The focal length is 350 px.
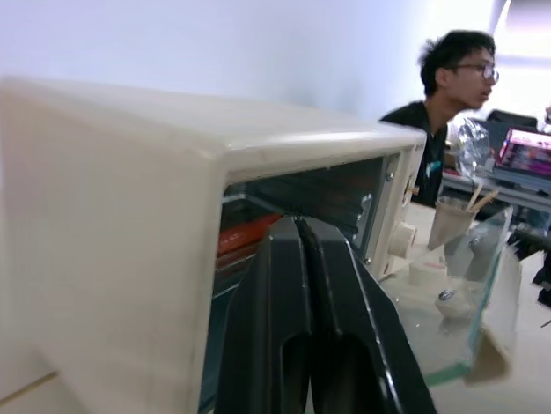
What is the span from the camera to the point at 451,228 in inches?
23.00

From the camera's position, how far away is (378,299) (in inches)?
2.55

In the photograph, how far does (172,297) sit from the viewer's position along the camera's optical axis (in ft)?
0.406

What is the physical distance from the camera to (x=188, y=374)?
12.9 cm

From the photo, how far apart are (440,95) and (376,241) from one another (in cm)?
80.2

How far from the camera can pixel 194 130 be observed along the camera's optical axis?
118 millimetres

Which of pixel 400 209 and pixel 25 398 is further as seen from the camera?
pixel 400 209

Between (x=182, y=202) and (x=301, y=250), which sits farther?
(x=182, y=202)

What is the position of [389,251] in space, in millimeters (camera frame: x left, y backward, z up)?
(-128, -387, -50)

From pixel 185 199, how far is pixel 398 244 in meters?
0.322

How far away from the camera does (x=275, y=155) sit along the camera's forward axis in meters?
0.131

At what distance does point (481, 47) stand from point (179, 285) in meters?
1.118

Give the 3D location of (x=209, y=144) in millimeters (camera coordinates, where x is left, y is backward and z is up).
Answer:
(21, -109, 20)

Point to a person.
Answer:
(441, 116)

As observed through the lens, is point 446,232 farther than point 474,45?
No

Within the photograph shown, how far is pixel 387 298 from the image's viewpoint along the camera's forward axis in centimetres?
6.6

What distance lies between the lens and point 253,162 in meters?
0.122

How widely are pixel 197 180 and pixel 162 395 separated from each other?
92mm
